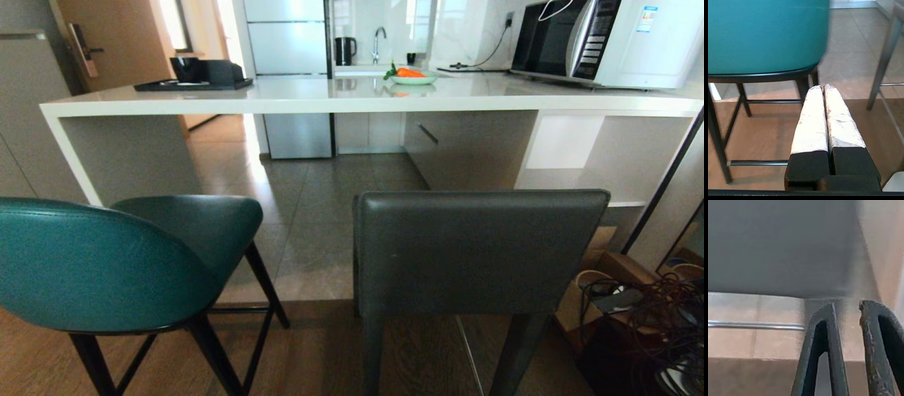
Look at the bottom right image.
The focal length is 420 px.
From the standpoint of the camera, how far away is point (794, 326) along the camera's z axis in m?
1.196

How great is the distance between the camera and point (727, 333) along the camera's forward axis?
117.2 cm

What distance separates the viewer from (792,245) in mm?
378

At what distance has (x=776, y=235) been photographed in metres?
0.373

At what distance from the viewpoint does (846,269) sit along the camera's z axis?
0.390m

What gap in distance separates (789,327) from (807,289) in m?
0.772

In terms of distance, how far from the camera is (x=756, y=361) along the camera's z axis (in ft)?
3.548

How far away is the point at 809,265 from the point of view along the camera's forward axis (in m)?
0.389

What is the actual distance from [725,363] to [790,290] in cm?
72.2

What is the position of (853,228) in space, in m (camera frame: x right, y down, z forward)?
(0.042, -0.061, 0.368)

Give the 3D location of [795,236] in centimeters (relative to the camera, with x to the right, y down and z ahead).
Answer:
(-0.9, -5.4, 37.3)

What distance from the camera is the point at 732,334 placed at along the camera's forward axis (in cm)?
116.7

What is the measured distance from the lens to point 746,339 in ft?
3.784

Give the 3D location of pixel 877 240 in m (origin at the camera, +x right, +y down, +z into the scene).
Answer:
(0.213, -0.168, 1.243)
